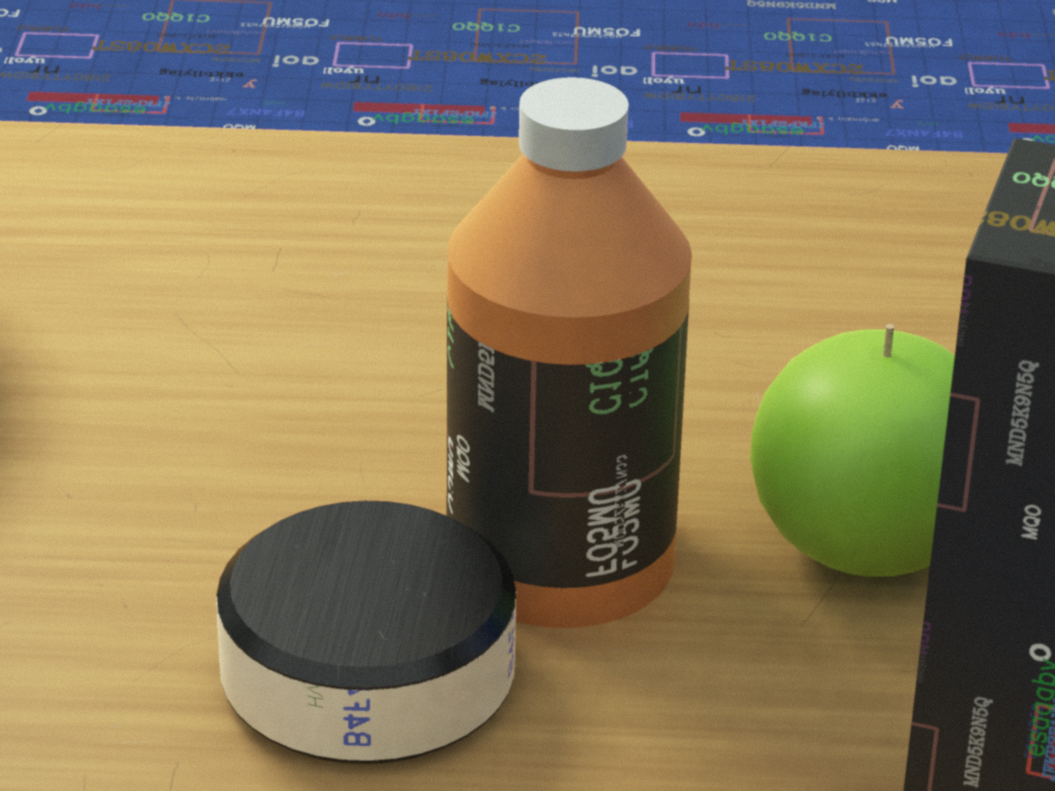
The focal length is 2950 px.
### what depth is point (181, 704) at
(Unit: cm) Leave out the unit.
84.4

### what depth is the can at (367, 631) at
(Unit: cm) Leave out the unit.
81.7

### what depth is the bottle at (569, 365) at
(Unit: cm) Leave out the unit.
82.3

